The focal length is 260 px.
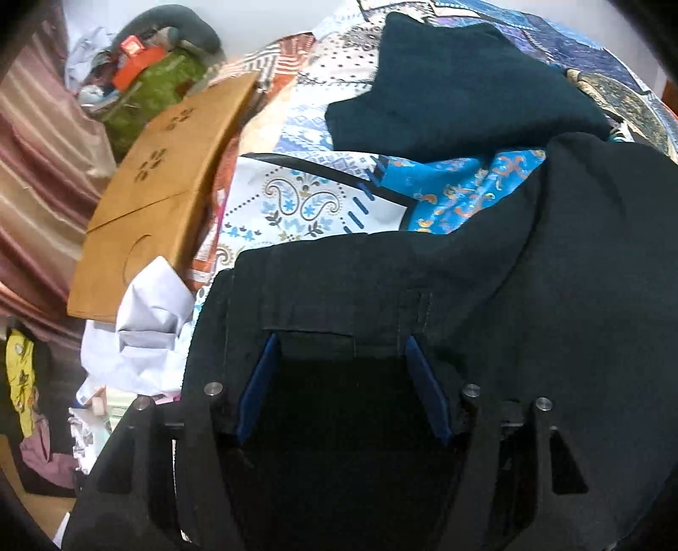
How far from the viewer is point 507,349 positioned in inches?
3.88

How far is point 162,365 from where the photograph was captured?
7.58 inches

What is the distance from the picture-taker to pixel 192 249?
0.270 m

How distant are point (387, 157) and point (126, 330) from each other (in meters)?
0.256

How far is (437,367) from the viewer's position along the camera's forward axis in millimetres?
83

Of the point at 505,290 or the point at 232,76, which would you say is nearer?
the point at 505,290

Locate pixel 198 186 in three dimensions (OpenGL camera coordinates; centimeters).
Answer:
(-17.2, 10.5, -27.1)

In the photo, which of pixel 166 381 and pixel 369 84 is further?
pixel 369 84

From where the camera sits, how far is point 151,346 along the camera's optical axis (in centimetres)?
19.1

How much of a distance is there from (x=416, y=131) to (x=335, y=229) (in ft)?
0.333

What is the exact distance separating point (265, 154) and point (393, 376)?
14.1 cm

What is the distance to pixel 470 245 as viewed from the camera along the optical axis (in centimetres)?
11.5

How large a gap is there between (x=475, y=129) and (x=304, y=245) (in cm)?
15.5

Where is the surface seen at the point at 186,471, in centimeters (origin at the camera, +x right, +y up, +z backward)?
(-3.5, -4.5, -3.8)

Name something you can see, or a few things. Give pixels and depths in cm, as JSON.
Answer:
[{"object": "brown board", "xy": [161, 191], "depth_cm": 28.3}, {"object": "patchwork bedspread", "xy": [305, 199], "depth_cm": 16.2}, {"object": "green bag", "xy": [157, 89], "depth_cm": 69.6}]

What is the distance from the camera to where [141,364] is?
0.587 ft

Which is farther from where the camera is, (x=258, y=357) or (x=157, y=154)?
(x=157, y=154)

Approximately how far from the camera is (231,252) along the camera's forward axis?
0.513ft
